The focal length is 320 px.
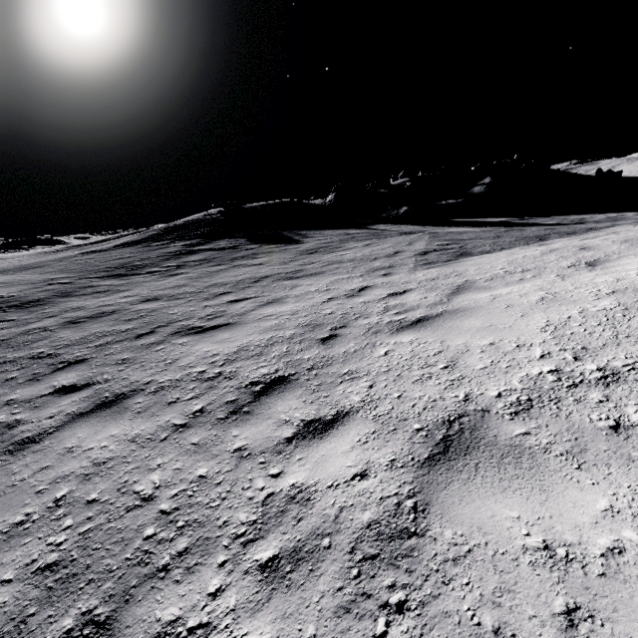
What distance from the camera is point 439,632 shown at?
138 centimetres

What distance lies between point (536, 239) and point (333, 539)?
11.6m

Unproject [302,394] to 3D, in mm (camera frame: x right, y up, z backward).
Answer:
(-184, -844, -3578)

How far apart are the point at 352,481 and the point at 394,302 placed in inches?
162

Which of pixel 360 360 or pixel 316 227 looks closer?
pixel 360 360

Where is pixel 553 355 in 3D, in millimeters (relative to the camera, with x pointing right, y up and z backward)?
(2175, -337, -2955)

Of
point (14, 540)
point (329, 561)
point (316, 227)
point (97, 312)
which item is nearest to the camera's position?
point (329, 561)

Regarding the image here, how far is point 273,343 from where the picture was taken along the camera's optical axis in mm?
5086

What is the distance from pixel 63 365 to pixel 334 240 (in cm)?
1276

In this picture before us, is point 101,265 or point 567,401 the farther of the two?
point 101,265

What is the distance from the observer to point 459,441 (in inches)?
92.0

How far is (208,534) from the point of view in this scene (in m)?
2.18

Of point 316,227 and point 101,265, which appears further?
point 316,227

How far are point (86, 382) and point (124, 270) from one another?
1076cm

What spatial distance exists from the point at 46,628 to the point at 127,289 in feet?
35.0

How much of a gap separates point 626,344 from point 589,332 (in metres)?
0.35

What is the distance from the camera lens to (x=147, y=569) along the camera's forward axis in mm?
2021

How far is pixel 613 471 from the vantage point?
1.80 meters

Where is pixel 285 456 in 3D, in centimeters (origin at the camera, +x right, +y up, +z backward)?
(-29, -118, -274)

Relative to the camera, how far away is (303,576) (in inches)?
69.5

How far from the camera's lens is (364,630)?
146 centimetres

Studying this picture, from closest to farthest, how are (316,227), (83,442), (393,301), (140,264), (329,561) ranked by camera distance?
(329,561), (83,442), (393,301), (140,264), (316,227)

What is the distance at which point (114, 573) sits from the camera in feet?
6.66
